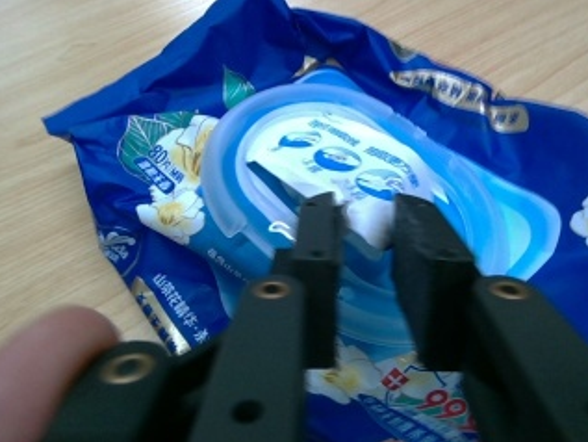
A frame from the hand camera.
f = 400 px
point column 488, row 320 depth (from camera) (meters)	0.062
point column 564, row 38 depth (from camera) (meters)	0.185
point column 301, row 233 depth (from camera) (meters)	0.084
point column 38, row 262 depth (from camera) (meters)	0.166
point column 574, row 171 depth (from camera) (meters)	0.114
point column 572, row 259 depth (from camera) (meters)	0.105
